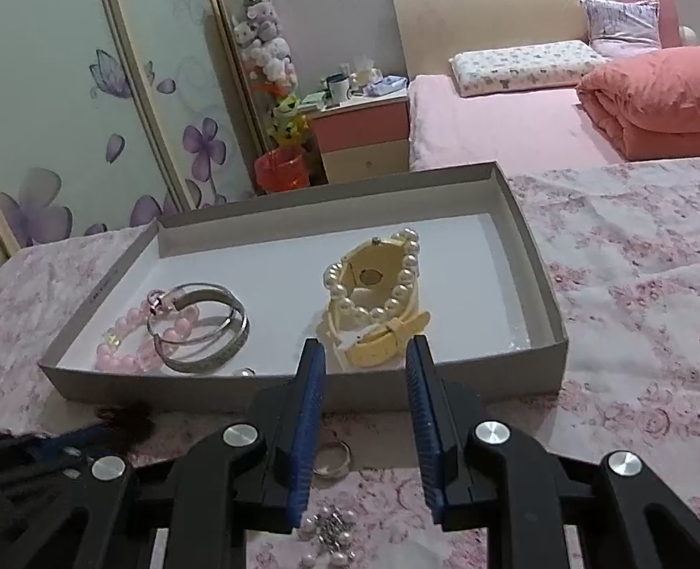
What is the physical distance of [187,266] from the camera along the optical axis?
38.2 cm

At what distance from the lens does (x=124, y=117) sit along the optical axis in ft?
4.331

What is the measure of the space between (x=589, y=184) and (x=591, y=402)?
0.768 feet

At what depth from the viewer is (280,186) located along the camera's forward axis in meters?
1.987

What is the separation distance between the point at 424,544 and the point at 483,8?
2.146 m

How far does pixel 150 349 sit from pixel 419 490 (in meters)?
0.203

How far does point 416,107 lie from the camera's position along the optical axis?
162.6 cm

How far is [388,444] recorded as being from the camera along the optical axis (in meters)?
0.198

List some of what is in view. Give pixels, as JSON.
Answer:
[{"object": "white pearl bracelet", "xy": [403, 277]}, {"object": "plain silver ring", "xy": [335, 458]}, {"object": "yellow wristwatch", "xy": [374, 305]}]

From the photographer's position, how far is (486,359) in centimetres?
18.0

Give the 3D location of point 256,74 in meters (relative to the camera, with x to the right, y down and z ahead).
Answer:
(-0.466, -1.015, 1.942)

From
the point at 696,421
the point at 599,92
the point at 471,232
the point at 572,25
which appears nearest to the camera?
the point at 696,421

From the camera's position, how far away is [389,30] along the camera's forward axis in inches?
74.33

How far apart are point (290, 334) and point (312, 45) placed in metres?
2.110

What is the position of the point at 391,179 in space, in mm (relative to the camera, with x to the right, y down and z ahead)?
(34, -87, 357)

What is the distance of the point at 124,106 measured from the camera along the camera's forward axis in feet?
4.316

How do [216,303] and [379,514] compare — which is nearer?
[379,514]

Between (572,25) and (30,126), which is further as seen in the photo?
(572,25)
